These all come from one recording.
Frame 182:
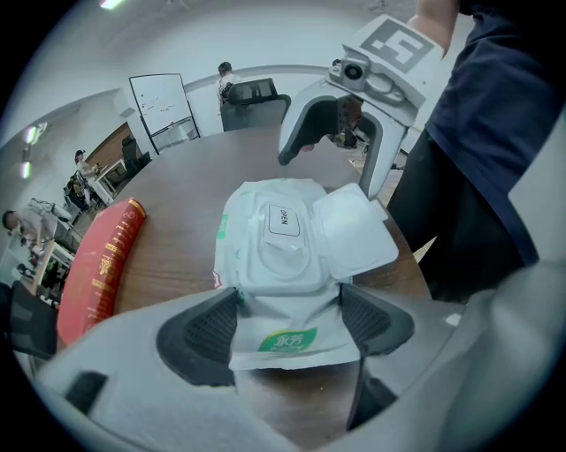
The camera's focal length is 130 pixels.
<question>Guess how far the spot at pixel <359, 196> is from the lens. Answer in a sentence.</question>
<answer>The depth is 119 mm.</answer>
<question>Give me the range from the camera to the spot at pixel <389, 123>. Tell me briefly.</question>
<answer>Estimated at 93 mm.</answer>
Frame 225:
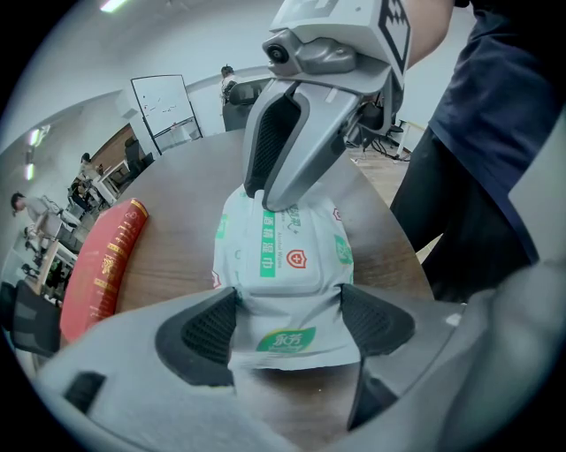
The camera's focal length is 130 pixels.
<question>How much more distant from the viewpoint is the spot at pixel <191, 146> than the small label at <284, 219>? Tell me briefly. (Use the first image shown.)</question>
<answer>By about 360 mm.</answer>
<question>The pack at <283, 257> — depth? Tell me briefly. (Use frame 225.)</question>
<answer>102 mm from the camera.</answer>
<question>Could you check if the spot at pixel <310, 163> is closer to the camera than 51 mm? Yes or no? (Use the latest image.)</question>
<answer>No.</answer>
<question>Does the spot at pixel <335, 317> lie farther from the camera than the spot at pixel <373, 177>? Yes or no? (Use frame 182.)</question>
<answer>No.</answer>
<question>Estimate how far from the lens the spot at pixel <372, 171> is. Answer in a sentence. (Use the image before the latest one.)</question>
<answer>It's roughly 111 mm from the lens.</answer>
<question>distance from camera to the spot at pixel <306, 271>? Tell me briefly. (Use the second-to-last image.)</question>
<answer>Depth: 98 mm.</answer>
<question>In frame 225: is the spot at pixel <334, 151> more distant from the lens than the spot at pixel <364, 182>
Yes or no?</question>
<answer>No.</answer>
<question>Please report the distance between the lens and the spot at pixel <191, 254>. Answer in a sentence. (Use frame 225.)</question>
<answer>I'd say 153 mm.</answer>
